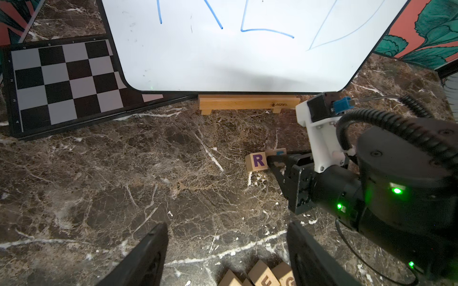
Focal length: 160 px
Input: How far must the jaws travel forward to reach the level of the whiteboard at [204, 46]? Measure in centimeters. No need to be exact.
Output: 19 cm.
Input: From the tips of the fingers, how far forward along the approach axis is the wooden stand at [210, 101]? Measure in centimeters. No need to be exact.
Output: 20 cm.
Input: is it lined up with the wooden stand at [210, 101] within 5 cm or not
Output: Yes.
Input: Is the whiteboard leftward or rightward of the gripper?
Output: Left.
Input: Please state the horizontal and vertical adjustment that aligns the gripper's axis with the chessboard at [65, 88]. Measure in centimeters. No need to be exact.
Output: Left by 24 cm and up by 4 cm.
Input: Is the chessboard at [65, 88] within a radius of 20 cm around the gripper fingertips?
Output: No.
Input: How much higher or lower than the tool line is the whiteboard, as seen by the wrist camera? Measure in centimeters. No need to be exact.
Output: Up by 9 cm.
